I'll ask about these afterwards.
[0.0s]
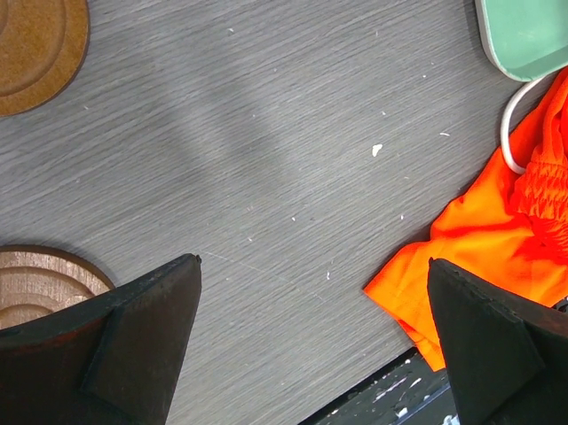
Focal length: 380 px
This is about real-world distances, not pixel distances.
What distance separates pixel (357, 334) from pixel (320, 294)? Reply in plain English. Straight line: 5.6 cm.
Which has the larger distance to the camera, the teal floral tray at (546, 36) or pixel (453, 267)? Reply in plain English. the teal floral tray at (546, 36)
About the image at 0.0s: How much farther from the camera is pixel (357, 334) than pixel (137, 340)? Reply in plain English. About 22.7 cm further away.
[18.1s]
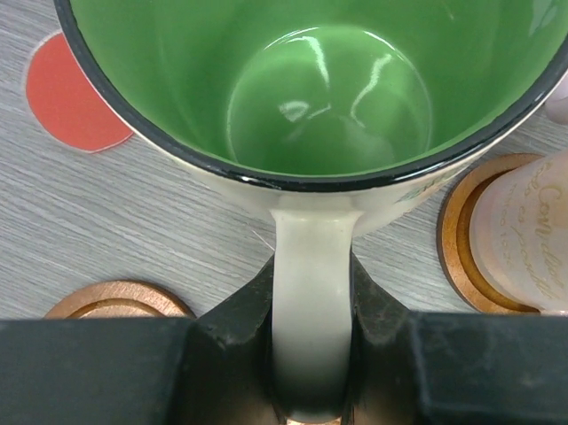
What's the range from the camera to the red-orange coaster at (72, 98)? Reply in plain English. About 26.6 cm.
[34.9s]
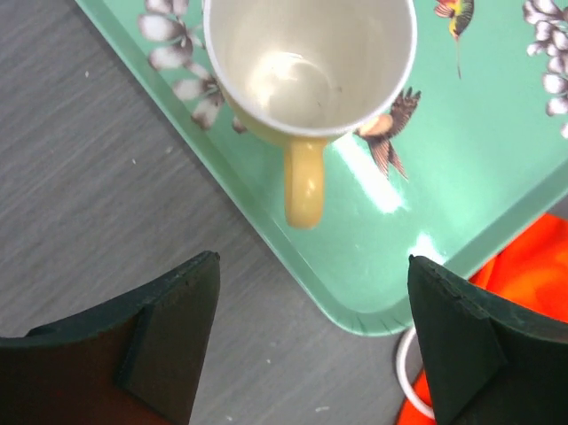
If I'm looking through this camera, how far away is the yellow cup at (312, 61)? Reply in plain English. Approximately 24.0 cm.
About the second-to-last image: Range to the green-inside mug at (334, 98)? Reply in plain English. Somewhere near 16.4 cm.
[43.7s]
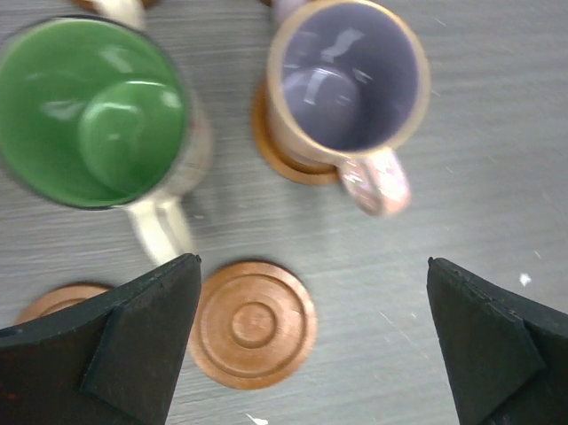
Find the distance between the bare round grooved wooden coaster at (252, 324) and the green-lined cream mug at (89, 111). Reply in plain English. About 20.9 cm apart.
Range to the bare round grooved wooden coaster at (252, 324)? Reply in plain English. The bare round grooved wooden coaster at (252, 324) sits about 32.8 cm away.
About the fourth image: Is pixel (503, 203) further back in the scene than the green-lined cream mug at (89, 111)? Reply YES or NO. YES.
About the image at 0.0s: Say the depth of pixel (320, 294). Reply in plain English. It's roughly 30.6 cm from the lens.
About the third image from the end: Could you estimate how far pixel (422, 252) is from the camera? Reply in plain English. Depth: 23.9 cm.
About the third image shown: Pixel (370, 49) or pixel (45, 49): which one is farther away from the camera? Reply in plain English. Pixel (45, 49) is farther.
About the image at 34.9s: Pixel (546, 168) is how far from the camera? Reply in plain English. Its depth is about 26.0 cm.
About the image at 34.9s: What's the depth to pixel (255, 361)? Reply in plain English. Its depth is about 25.3 cm.
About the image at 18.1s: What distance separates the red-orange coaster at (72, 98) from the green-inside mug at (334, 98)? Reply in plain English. Somewhere around 19.3 cm.
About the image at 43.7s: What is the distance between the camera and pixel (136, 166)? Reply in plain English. About 31.2 cm.
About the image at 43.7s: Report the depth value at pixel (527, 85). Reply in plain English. It's 33.8 cm away.
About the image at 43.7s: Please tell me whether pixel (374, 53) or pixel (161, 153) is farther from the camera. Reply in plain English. Pixel (161, 153), I'd say.
